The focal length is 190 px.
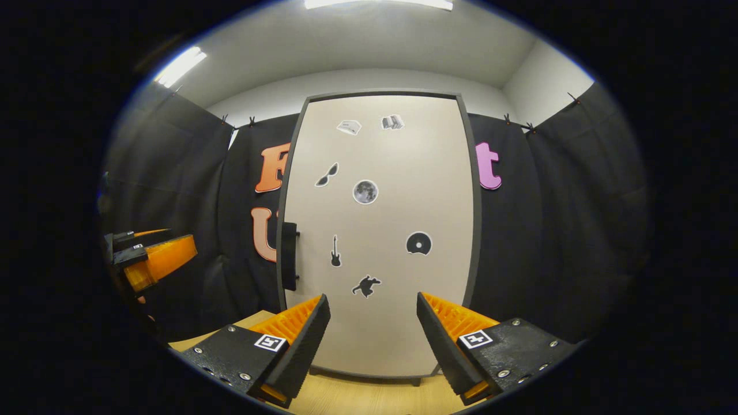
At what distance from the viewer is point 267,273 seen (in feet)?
2.96

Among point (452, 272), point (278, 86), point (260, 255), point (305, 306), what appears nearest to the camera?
point (305, 306)

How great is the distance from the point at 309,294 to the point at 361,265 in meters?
0.14

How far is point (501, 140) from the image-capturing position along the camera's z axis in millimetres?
881

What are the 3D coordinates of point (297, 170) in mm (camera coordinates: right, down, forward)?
(-160, -104, 375)

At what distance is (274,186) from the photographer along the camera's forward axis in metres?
0.98

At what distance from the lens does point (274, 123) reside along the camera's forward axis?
1.12 meters

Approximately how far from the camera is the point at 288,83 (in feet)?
4.36

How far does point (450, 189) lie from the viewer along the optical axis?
330 mm

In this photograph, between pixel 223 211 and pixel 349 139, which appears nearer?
pixel 349 139

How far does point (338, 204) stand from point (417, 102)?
33.0 cm

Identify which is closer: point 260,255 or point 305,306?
point 305,306

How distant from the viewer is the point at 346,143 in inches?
14.50

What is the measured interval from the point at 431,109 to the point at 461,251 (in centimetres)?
36.0

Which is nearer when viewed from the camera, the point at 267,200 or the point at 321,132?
the point at 321,132

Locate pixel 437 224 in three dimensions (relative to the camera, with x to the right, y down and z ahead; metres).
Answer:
(0.126, 0.026, 0.327)

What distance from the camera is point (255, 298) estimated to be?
2.885 feet

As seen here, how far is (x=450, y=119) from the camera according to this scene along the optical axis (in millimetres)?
344

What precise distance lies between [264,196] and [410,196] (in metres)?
0.99

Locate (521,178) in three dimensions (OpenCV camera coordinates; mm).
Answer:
(909, -226, 817)

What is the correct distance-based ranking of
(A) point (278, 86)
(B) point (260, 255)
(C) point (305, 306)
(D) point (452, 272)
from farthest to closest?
(A) point (278, 86) → (B) point (260, 255) → (D) point (452, 272) → (C) point (305, 306)

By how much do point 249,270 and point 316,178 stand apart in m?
0.98

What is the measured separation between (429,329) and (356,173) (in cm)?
32.3
